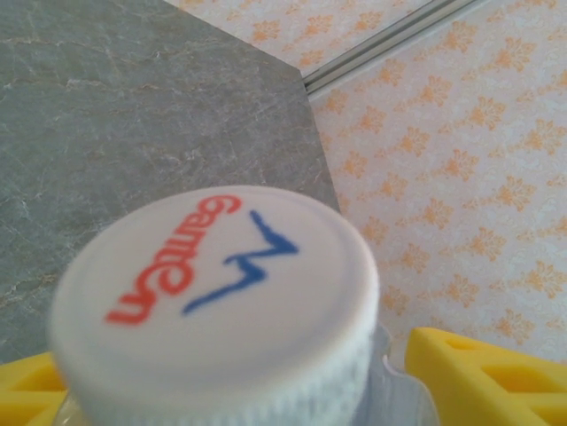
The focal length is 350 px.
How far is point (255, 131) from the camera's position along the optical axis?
52.7cm

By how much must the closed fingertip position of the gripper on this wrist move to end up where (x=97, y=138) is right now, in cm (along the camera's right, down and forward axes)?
(-17.1, -10.4, 22.8)

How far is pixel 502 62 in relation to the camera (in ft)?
1.831

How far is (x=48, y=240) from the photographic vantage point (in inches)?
10.51

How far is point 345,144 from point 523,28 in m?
0.339

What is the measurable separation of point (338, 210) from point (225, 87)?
31.4 centimetres

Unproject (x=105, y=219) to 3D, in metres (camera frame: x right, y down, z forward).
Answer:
(-0.153, 0.005, 0.307)

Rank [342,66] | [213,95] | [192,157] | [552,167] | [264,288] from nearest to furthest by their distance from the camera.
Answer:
[264,288], [192,157], [213,95], [552,167], [342,66]

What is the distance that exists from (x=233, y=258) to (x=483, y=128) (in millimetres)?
635

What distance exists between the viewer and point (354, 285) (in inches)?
2.66

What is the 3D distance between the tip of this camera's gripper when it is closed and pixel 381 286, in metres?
0.642

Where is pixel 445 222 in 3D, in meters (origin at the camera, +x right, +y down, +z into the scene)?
(0.297, 0.015, 0.622)

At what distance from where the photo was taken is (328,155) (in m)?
0.755

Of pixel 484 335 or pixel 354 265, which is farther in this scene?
pixel 484 335

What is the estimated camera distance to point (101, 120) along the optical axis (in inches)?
13.00

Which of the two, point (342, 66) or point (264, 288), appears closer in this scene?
point (264, 288)

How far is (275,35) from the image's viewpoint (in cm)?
58.2

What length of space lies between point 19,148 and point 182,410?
11.70 inches

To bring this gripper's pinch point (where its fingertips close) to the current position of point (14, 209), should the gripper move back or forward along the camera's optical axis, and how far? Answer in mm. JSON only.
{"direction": "forward", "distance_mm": 161}

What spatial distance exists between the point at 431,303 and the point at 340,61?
0.500m

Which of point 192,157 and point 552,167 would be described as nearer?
point 192,157

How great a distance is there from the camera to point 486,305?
58.6cm

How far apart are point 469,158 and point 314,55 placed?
1.122 ft

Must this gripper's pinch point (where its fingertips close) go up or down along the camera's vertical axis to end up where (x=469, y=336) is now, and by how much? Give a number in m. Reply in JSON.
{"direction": "down", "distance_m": 0.179}

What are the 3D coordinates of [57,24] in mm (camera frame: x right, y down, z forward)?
(-207, -176, 321)

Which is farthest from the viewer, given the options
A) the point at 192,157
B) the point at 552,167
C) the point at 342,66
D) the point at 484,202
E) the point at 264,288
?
the point at 342,66

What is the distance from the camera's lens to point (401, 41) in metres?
0.635
